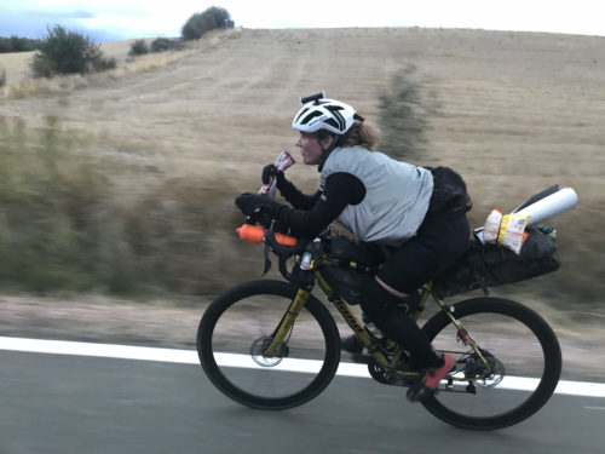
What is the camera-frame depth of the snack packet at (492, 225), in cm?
308.4
